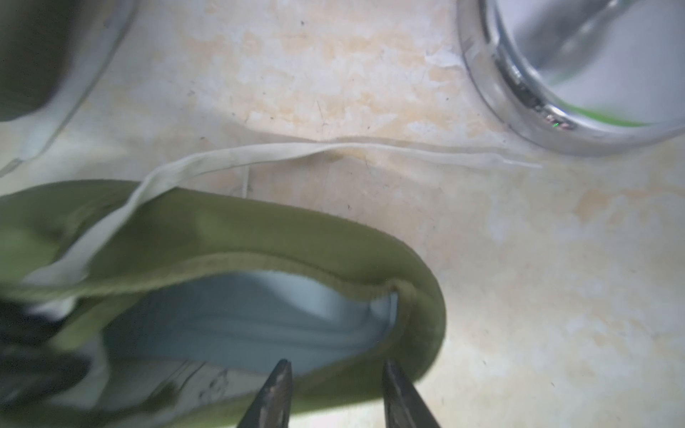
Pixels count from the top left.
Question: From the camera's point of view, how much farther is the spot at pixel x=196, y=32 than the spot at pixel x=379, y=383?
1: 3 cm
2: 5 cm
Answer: 1

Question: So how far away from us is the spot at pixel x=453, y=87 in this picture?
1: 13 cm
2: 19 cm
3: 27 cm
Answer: 1

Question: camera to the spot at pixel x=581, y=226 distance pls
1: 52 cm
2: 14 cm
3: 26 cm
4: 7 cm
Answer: 2

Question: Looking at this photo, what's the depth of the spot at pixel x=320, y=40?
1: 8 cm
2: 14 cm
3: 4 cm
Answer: 2

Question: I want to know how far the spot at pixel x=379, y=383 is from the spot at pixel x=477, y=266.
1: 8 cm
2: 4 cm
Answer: 1

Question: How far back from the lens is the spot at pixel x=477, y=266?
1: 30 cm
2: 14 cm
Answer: 2

